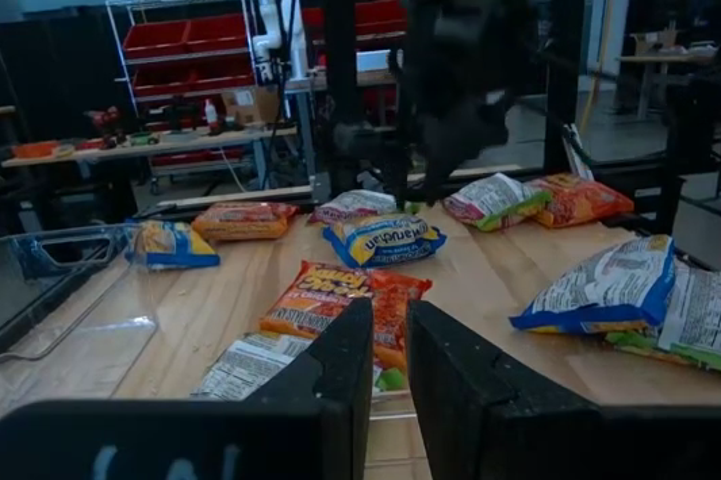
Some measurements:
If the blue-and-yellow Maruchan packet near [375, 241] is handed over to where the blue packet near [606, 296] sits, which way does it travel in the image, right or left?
right
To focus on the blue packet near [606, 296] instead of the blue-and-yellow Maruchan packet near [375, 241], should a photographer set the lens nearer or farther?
nearer
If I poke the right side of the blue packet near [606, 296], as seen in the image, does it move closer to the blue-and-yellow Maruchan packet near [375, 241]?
yes
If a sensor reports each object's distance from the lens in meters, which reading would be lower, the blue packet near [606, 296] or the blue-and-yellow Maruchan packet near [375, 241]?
the blue packet
